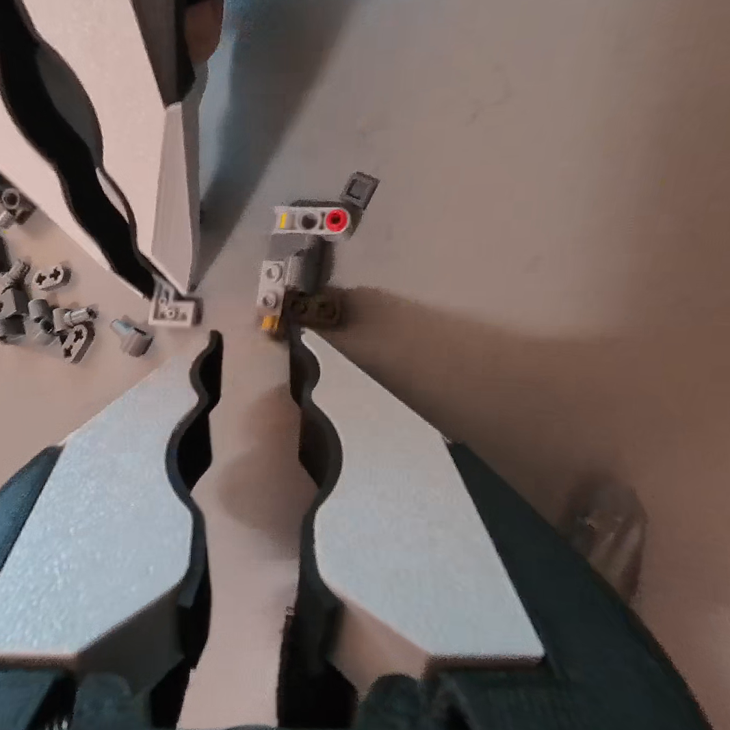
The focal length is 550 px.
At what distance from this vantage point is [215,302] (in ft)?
0.57

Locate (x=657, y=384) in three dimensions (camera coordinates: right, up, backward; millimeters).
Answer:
(63, -5, -141)

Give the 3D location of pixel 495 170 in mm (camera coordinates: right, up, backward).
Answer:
(31, 50, -156)

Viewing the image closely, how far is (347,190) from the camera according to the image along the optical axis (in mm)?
164

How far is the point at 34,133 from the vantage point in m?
0.13

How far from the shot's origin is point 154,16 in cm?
10.8

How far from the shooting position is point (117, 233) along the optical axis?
155 mm

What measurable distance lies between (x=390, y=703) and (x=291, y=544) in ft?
0.34

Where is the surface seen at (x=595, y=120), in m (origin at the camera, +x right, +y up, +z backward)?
(0.052, 0.059, -0.152)

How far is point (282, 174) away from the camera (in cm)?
17.2

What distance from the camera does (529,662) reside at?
6.6 centimetres

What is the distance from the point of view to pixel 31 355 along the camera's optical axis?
0.629 ft

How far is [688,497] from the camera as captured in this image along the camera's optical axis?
0.14m
